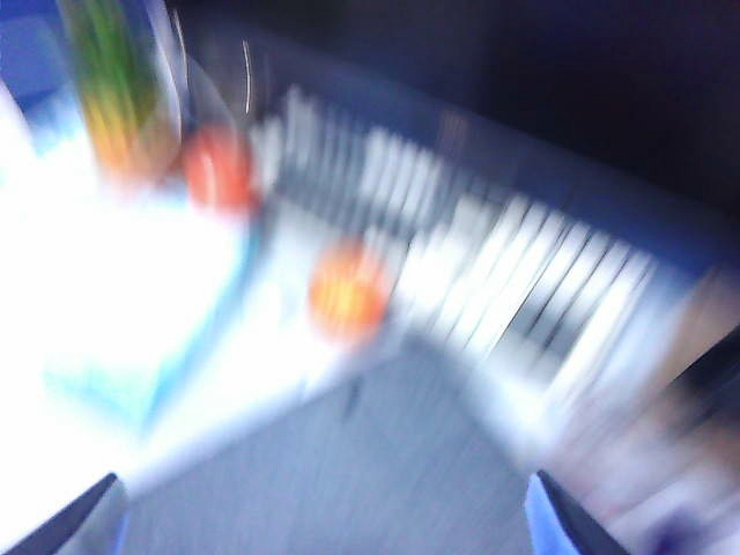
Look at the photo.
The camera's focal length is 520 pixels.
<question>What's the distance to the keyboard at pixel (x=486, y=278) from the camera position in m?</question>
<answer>0.538 m from the camera.</answer>
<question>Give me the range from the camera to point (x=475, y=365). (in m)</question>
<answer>Estimated at 0.493 m.</answer>
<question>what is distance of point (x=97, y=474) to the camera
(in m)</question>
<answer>Around 0.455 m.</answer>
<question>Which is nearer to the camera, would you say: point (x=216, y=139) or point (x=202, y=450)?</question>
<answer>Point (x=202, y=450), by the look of it.</answer>
